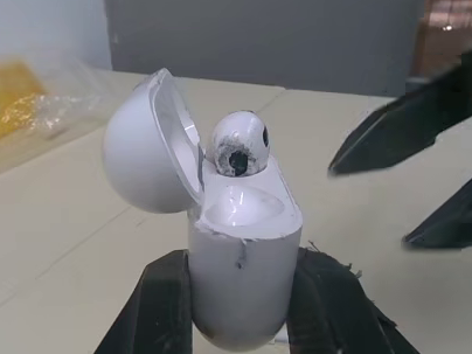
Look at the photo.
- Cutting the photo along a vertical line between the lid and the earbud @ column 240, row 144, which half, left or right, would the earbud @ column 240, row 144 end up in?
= right
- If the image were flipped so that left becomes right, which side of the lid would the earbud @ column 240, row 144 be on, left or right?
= left
